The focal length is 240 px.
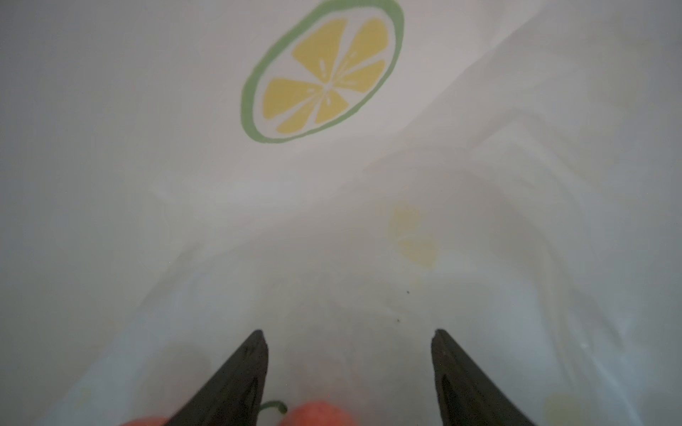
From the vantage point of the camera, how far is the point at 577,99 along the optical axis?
0.171m

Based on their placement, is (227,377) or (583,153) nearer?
(227,377)

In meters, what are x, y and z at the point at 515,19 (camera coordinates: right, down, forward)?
(0.155, -0.164, 0.222)

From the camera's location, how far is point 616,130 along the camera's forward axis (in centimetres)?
15.5

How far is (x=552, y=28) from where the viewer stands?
21.2 cm

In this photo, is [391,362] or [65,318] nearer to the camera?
[391,362]

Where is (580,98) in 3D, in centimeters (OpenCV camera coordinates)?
(16.5, -7.3, 17.1)

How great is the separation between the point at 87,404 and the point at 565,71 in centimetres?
35.1

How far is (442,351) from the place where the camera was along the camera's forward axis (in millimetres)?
84

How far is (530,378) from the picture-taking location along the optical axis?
3.94 inches

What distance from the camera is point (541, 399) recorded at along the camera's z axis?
0.097 metres

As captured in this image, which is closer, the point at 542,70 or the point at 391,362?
the point at 391,362

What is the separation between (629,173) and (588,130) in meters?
0.034

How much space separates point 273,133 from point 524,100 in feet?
0.631

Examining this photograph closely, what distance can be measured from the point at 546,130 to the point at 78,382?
11.65 inches

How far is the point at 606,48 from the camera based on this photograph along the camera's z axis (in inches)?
7.57

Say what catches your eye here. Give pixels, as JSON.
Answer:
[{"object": "red fake fruits", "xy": [317, 414]}]

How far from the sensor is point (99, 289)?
0.144 m
